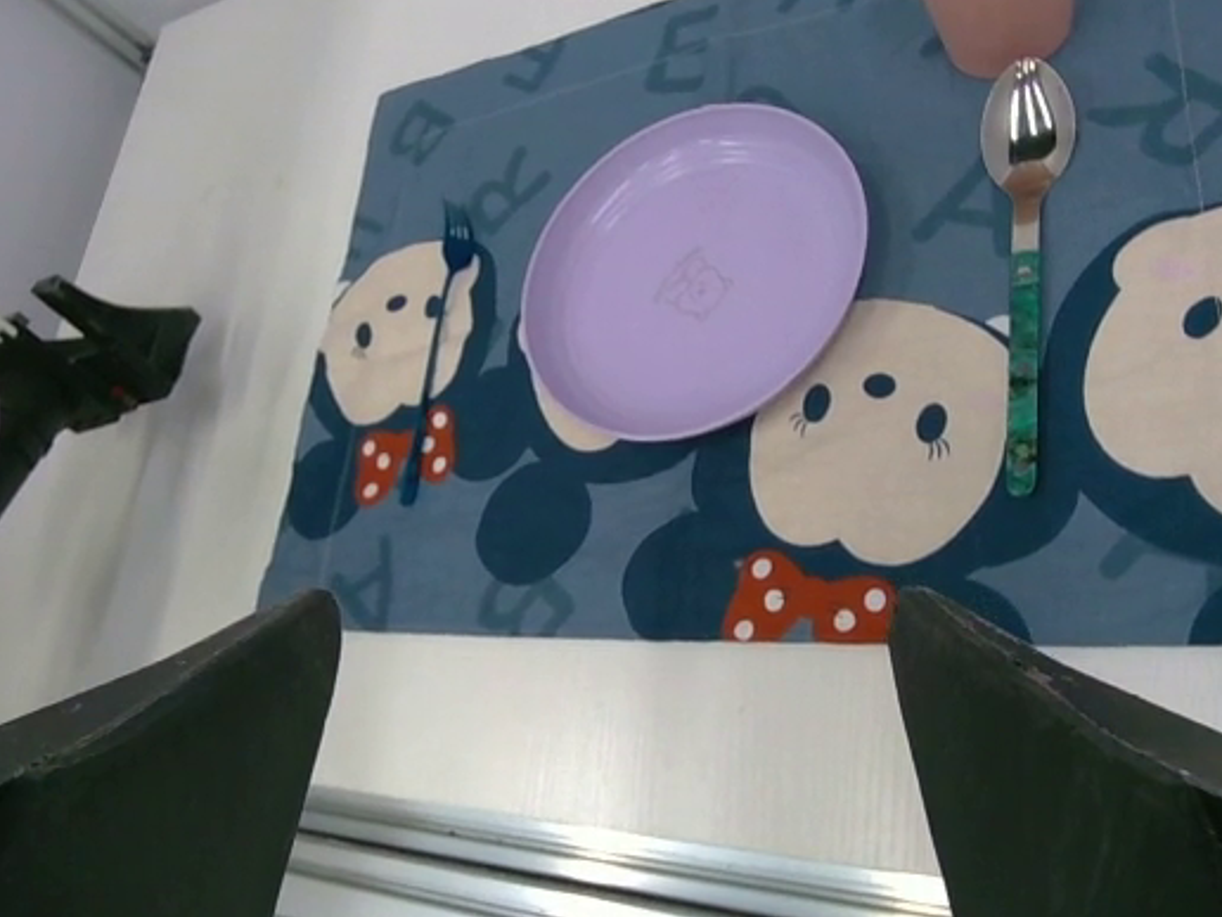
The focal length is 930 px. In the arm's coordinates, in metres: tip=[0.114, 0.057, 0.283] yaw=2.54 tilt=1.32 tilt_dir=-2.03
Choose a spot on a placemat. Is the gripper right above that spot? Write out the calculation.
Placemat: pixel (1216, 460)
Going straight down, the gripper lands at: (939, 766)
Offset right in the image: about 0.122 m
Offset up in the image: about 0.108 m
Image right, in the arm's axes = (cos(yaw), sin(yaw)) = (cos(2.54), sin(2.54)) = (-0.824, 0.566)
Image up, in the arm's axes = (-sin(yaw), cos(yaw)) = (-0.566, -0.824)
Move = offset right * image right + offset up * image up = 0.122 * (-0.824, 0.566) + 0.108 * (-0.566, -0.824) = (-0.162, -0.020) m
Target = tip + move = (0.114, 0.057) + (-0.162, -0.020) = (-0.048, 0.037) m
Distance to move = sqrt((-0.162)^2 + (-0.020)^2) = 0.163 m
Lined up (within 0.02 m)? 0.163 >= 0.02, so no
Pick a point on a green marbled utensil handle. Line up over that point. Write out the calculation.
Green marbled utensil handle: pixel (1021, 460)
Going straight down, the gripper lands at: (939, 766)
Offset right in the image: about 0.051 m
Offset up in the image: about 0.121 m
Image right, in the arm's axes = (cos(yaw), sin(yaw)) = (cos(2.54), sin(2.54)) = (-0.824, 0.566)
Image up, in the arm's axes = (-sin(yaw), cos(yaw)) = (-0.566, -0.824)
Move = offset right * image right + offset up * image up = 0.051 * (-0.824, 0.566) + 0.121 * (-0.566, -0.824) = (-0.111, -0.071) m
Target = tip + move = (0.114, 0.057) + (-0.111, -0.071) = (0.003, -0.014) m
Distance to move = sqrt((-0.111)^2 + (-0.071)^2) = 0.132 m
Lined up before moving (within 0.02 m)? 0.132 >= 0.02, so no
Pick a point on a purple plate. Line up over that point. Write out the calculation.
Purple plate: pixel (695, 266)
Going straight down, the gripper lands at: (939, 766)
Offset right in the image: about -0.095 m
Offset up in the image: about 0.267 m
Image right, in the arm's axes = (cos(yaw), sin(yaw)) = (cos(2.54), sin(2.54)) = (-0.824, 0.566)
Image up, in the arm's axes = (-sin(yaw), cos(yaw)) = (-0.566, -0.824)
Move = offset right * image right + offset up * image up = -0.095 * (-0.824, 0.566) + 0.267 * (-0.566, -0.824) = (-0.073, -0.274) m
Target = tip + move = (0.114, 0.057) + (-0.073, -0.274) = (0.041, -0.217) m
Distance to move = sqrt((-0.073)^2 + (-0.274)^2) = 0.284 m
Lined up before moving (within 0.02 m)? 0.284 >= 0.02, so no
